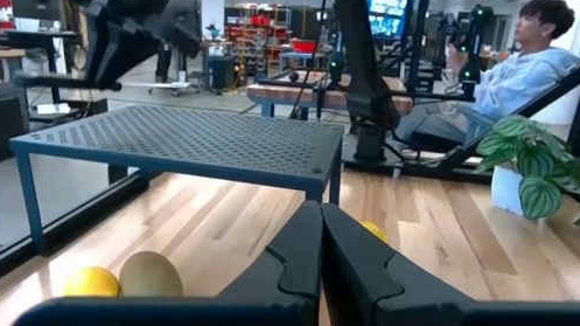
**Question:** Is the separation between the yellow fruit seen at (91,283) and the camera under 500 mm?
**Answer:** yes

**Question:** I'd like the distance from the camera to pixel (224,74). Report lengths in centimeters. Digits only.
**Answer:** 451

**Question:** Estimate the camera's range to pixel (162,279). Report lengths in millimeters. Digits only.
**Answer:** 375

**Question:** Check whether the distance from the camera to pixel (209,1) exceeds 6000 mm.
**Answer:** no

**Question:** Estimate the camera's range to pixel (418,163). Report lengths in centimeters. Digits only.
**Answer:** 83

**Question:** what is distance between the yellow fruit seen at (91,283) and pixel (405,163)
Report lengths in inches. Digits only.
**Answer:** 26

